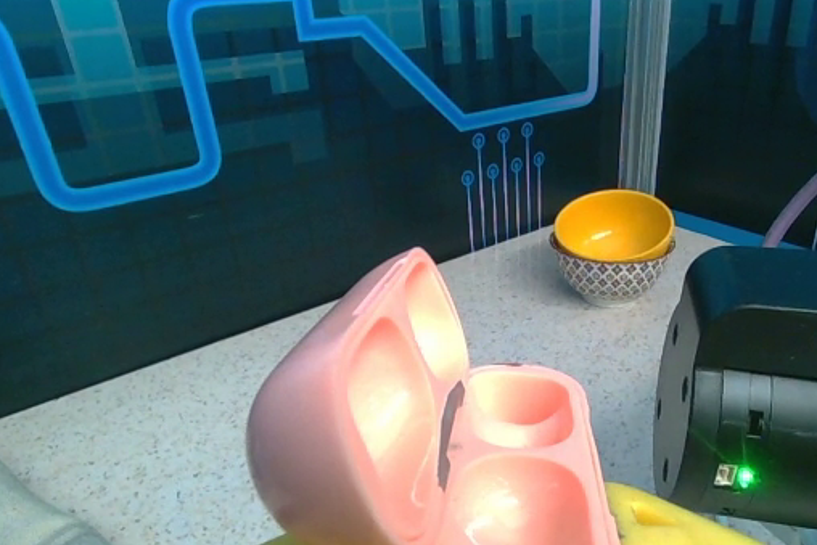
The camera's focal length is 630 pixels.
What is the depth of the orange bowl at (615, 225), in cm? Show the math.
Physical span ≈ 11.1 cm
Edges: (557, 225), (674, 225)
Span in pixels = 674 − 557 = 117 px
Distance from the camera = focal length × physical span / span in pixels = 630 × 11.1 / 117 = 59.8 cm
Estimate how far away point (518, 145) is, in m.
0.74
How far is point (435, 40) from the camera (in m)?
0.62
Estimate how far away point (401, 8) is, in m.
0.59
